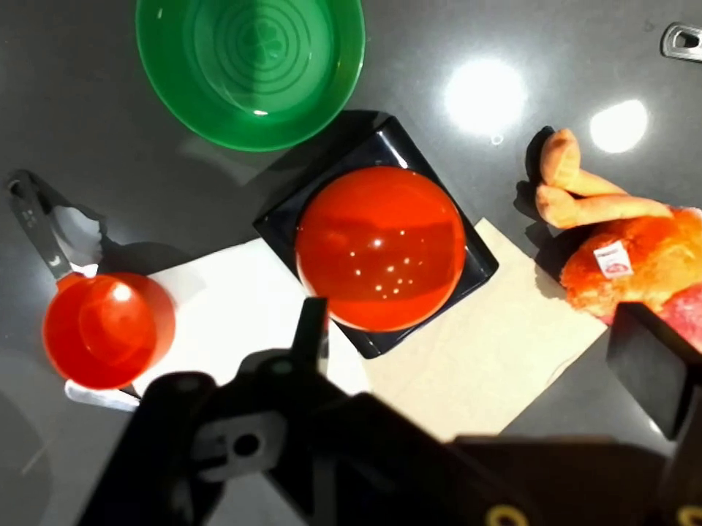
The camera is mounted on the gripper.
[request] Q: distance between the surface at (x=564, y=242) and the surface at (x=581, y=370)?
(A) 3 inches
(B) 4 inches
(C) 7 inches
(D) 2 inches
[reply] B
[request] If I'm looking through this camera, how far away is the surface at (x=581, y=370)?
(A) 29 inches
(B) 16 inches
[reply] B
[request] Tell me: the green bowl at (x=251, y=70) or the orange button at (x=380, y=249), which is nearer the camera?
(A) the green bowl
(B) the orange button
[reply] B
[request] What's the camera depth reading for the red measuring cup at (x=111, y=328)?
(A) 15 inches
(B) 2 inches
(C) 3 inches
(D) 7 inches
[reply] A
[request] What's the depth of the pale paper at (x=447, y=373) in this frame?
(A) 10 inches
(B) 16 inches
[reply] B
